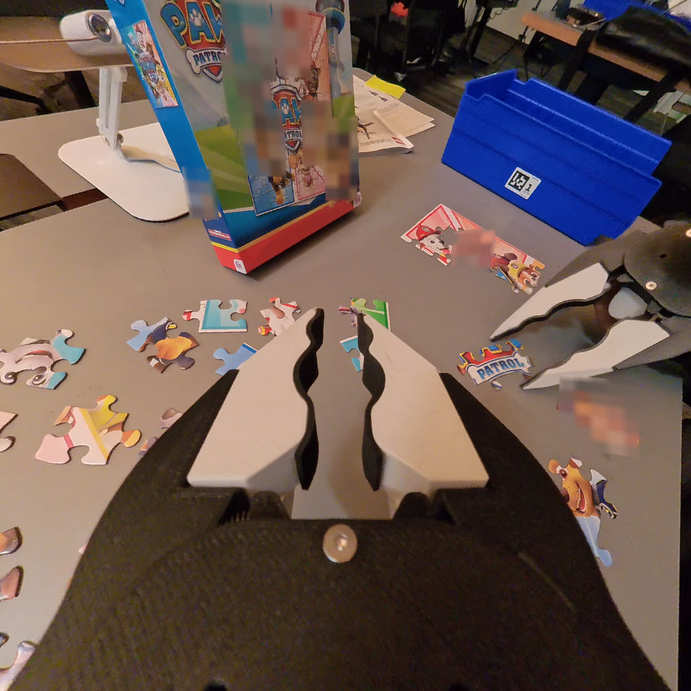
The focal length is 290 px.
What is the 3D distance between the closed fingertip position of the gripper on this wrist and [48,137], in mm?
437

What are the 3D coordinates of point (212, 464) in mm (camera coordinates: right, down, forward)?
(-31, 27, 67)

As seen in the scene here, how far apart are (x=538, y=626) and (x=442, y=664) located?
0.015 m

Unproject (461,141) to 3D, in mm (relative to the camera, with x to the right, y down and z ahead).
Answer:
(181, -318, 453)

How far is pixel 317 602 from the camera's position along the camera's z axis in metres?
0.043

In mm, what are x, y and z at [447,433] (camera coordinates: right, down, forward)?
(26, 23, 75)

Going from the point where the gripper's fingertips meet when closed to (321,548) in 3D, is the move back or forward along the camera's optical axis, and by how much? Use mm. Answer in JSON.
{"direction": "back", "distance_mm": 103}

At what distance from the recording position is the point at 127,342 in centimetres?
22.0

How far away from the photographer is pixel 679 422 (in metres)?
0.286

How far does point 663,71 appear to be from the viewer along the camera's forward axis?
1044 millimetres

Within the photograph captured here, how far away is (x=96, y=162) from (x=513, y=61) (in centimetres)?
578.8

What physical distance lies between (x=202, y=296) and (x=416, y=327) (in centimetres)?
20.0

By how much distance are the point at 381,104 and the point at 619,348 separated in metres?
0.611

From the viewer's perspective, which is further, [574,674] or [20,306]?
[20,306]

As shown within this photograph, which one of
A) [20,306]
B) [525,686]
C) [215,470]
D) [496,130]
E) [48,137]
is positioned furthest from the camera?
[496,130]

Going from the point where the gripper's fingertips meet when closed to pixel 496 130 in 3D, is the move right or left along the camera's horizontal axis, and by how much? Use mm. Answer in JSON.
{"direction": "right", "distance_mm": 215}

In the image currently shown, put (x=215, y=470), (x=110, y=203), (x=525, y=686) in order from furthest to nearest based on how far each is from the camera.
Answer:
(x=110, y=203) > (x=215, y=470) > (x=525, y=686)

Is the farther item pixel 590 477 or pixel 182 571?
pixel 590 477

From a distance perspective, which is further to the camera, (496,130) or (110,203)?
(496,130)

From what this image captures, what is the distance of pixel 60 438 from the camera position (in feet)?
0.584

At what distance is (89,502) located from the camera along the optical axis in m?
0.166

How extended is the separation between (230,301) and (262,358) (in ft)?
0.583

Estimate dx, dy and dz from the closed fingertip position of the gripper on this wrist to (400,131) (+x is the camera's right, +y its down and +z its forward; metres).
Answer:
(0.099, -0.372, 0.371)

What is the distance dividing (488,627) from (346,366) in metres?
0.207

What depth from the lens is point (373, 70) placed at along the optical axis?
6.837 ft

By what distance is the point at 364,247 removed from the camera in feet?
1.099

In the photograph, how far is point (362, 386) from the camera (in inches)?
9.43
